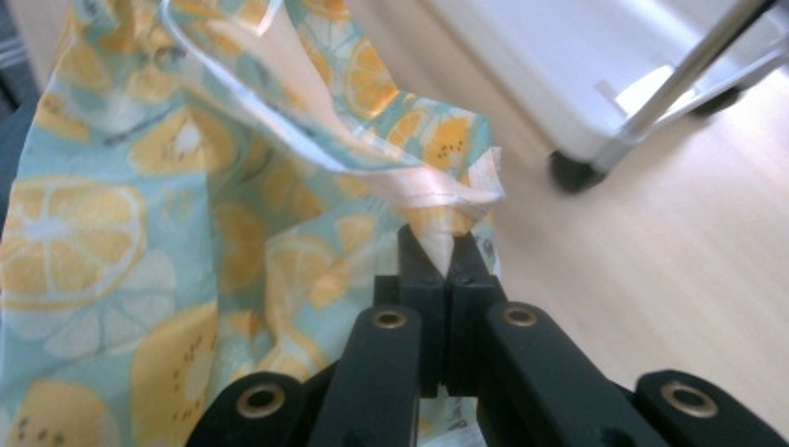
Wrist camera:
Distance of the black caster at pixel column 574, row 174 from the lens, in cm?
~29.2 centimetres
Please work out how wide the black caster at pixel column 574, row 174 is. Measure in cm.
~2.2 centimetres
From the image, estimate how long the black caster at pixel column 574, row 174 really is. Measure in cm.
~3.4 centimetres
